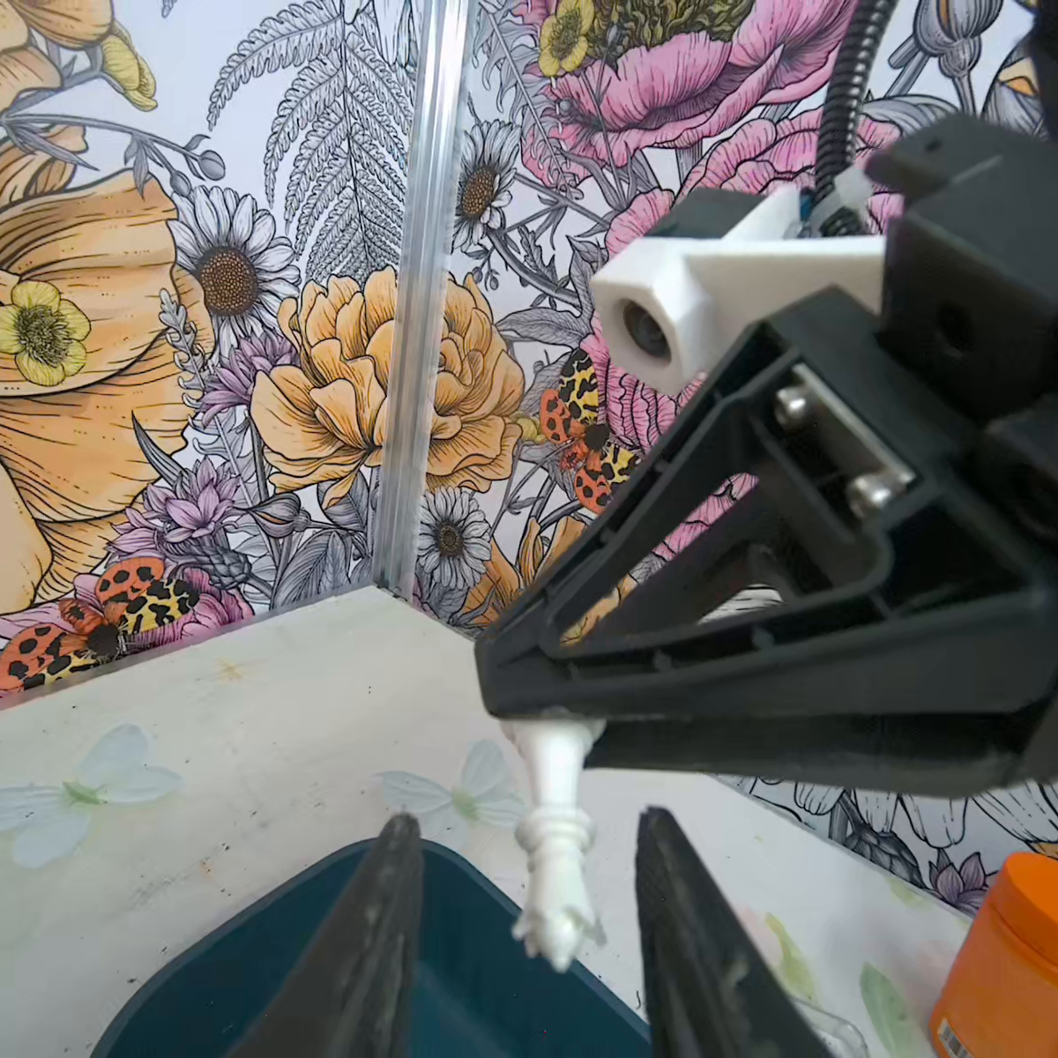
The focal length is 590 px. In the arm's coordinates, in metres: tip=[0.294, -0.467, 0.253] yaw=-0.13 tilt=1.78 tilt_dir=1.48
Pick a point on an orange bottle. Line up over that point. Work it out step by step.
Orange bottle: at (1049, 949)
Where the gripper would land: (526, 853)
Error right in the picture ≈ 0.268 m
Error up in the picture ≈ 0.137 m, after correcting for the viewing angle (in raw pixels, the point is below the landing spot)
Picture right, in the arm's axes = (cos(yaw), sin(yaw)) = (cos(-0.13), sin(-0.13)) = (0.992, -0.130)
Picture up, in the arm's axes = (-sin(yaw), cos(yaw)) = (0.130, 0.992)
Move = error right * picture right + error up * picture up = 0.268 * (0.992, -0.130) + 0.137 * (0.130, 0.992) = (0.284, 0.101) m
Target = tip + move = (0.294, -0.467) + (0.284, 0.101) = (0.578, -0.366) m
Length of the move = sqrt(0.284^2 + 0.101^2) = 0.301 m
Already lined up (within 0.02 m)? 0.301 >= 0.02, so no
